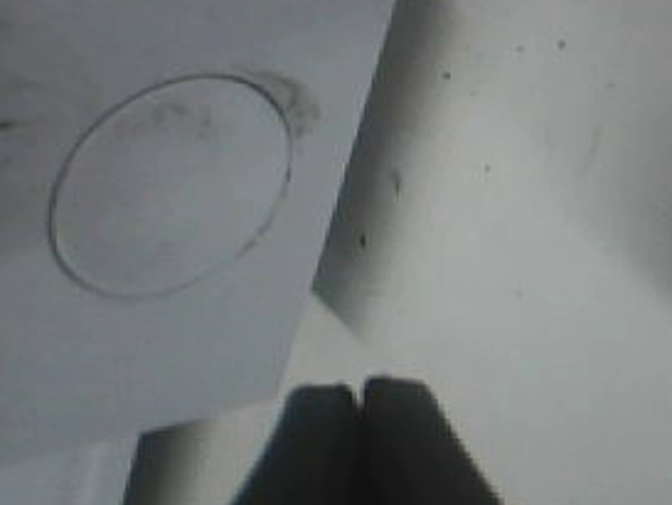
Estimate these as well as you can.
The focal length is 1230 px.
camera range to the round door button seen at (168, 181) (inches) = 6.4
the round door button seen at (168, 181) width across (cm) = 3.5
